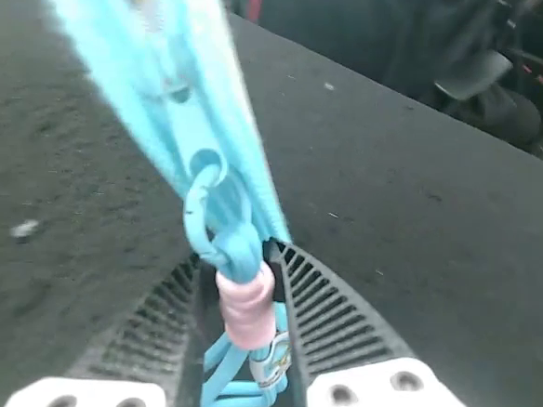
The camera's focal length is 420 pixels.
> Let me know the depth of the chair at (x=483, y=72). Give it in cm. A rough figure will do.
Roughly 72 centimeters
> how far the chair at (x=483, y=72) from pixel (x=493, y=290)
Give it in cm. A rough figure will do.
Roughly 56 centimeters
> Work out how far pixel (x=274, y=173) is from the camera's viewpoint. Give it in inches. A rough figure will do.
Roughly 13 inches
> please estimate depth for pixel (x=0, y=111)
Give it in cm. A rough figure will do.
Roughly 33 centimeters
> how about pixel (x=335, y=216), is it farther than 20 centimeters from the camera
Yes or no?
Yes
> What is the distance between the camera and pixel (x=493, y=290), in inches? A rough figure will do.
Roughly 11 inches
